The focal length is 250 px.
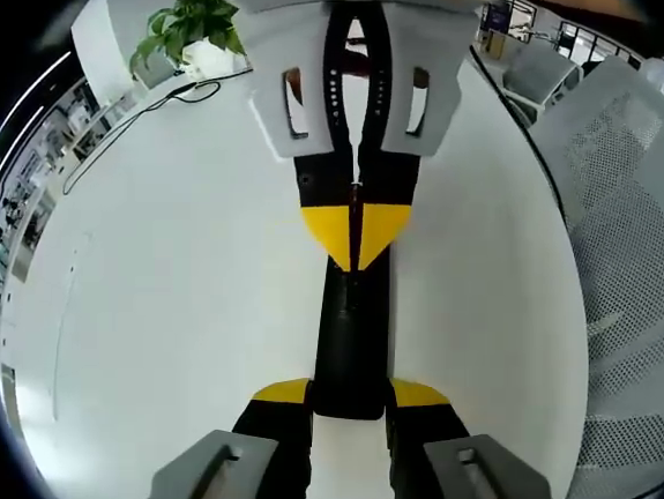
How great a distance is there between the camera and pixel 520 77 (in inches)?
27.66

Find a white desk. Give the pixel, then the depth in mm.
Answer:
(178, 308), 154 mm

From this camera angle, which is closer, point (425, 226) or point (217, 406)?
point (217, 406)

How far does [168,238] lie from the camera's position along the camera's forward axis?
0.189 metres

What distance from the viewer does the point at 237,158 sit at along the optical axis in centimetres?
23.0

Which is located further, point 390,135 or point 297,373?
point 297,373

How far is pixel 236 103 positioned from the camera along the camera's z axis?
1.032 feet

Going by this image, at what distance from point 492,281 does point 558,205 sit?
0.137 meters

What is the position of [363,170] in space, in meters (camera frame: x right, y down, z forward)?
(0.012, -0.031, 0.092)

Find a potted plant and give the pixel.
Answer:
(195, 22)

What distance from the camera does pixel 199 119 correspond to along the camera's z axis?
1.019ft

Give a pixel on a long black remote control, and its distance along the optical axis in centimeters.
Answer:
[349, 343], 12.3 centimeters

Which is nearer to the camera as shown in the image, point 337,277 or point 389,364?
point 389,364

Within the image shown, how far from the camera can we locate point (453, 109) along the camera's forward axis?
71 millimetres

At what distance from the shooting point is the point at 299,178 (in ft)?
0.303

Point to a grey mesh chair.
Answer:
[634, 251]

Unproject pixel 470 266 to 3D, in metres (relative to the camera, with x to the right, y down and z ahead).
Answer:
(0.093, 0.011, 0.146)

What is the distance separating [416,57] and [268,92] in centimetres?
5.1

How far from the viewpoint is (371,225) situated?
0.105m

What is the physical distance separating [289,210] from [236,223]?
4.5cm

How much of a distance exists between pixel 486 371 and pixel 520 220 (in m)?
0.128
